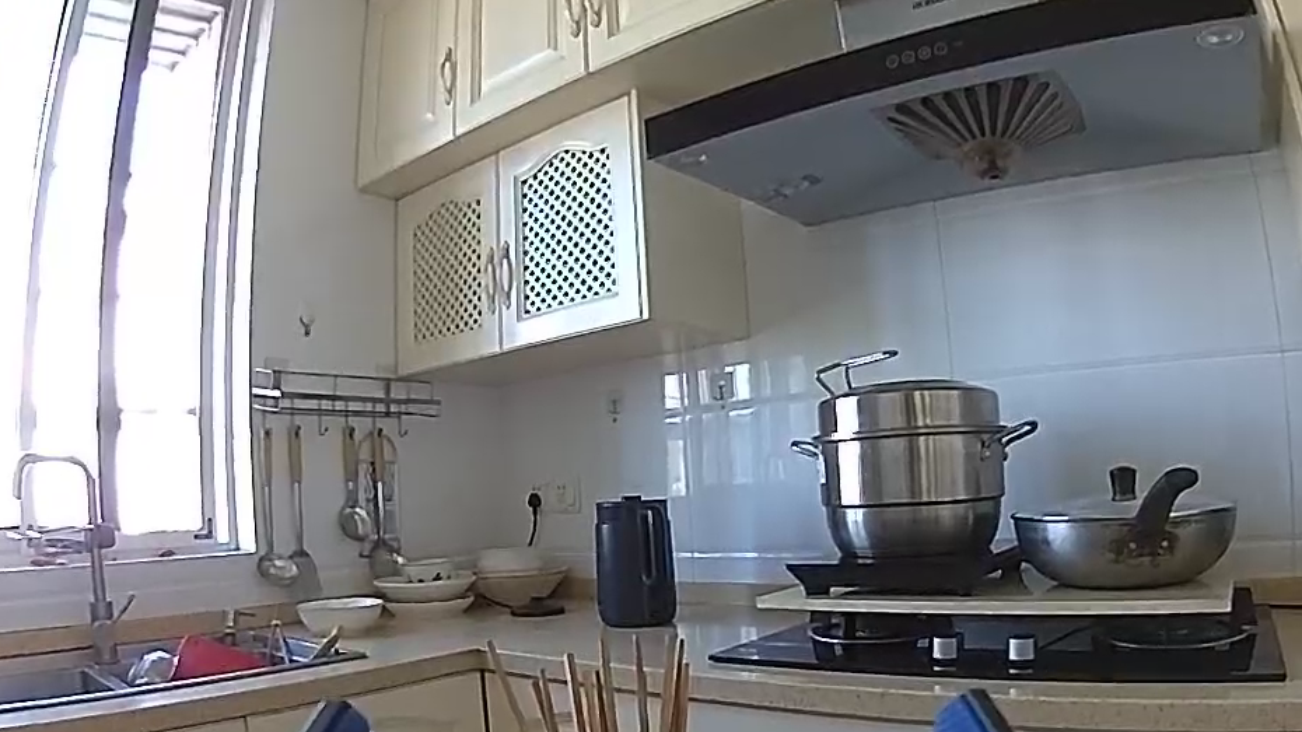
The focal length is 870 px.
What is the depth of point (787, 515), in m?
1.712
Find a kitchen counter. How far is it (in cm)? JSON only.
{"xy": [13, 720], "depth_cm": 81.0}
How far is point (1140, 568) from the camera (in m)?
0.911
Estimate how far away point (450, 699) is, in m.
1.331
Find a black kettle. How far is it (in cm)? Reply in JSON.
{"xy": [634, 561], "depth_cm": 152.6}
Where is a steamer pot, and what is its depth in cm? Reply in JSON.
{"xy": [907, 473], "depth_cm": 115.7}
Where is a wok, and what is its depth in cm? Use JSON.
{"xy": [1127, 531], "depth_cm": 90.3}
